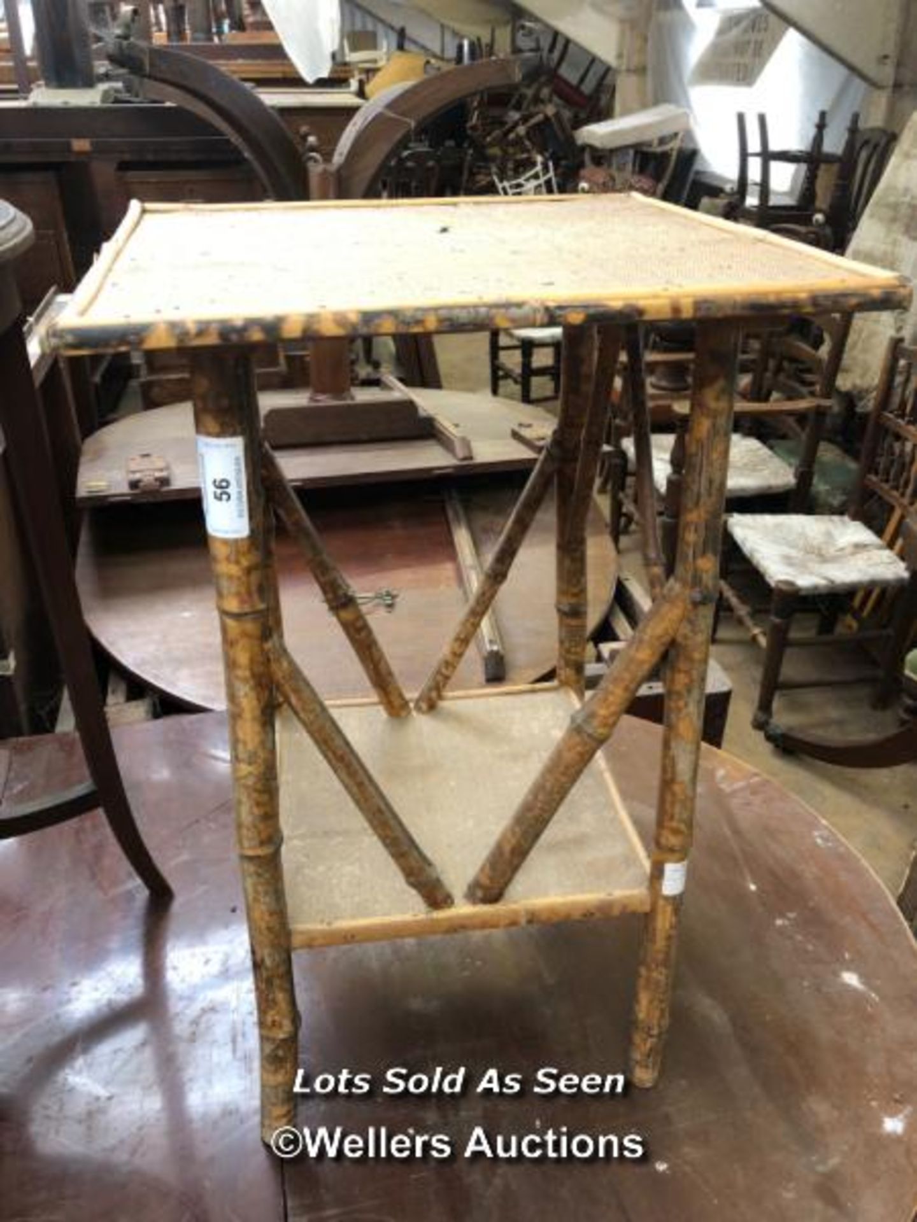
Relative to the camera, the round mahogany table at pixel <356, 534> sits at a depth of 216 centimeters.
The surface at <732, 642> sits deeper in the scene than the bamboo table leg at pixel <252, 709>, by 170 centimeters.
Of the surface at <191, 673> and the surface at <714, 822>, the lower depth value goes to the surface at <714, 822>.
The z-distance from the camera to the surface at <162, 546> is 210 centimeters.
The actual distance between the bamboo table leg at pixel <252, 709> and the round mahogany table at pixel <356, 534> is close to 115 centimeters.
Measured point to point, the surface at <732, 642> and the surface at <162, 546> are 117 centimeters apart.
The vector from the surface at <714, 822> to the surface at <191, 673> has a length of 70 centimeters.
